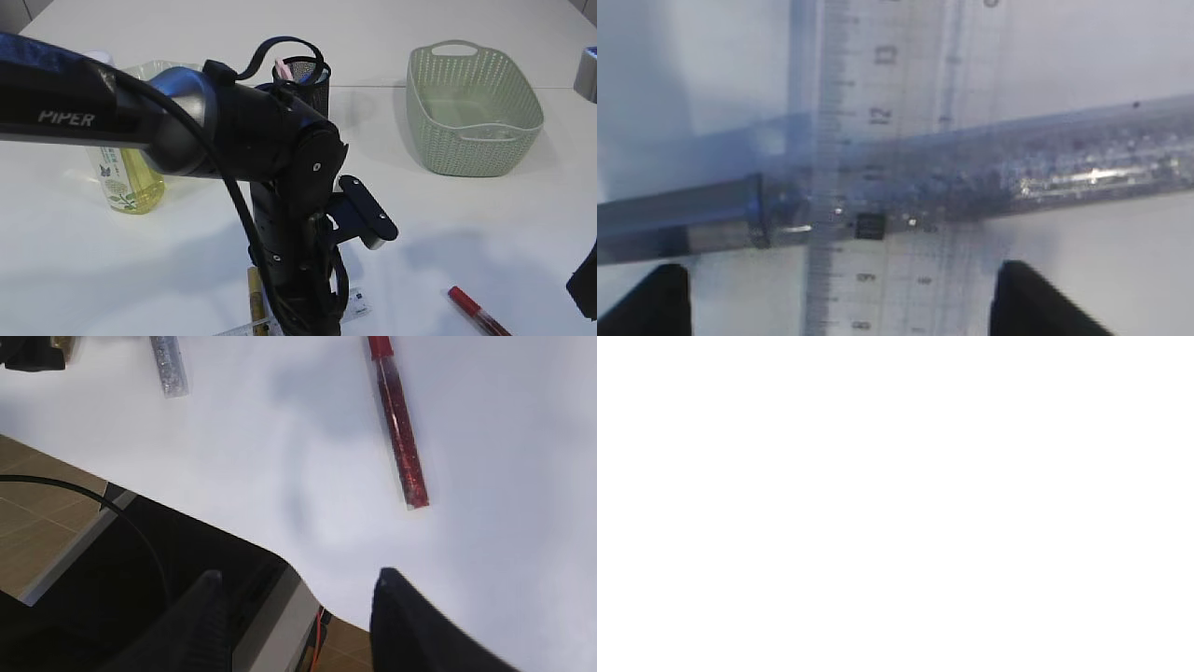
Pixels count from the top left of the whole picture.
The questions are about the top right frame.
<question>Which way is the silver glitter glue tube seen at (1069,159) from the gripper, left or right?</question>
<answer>Right</answer>
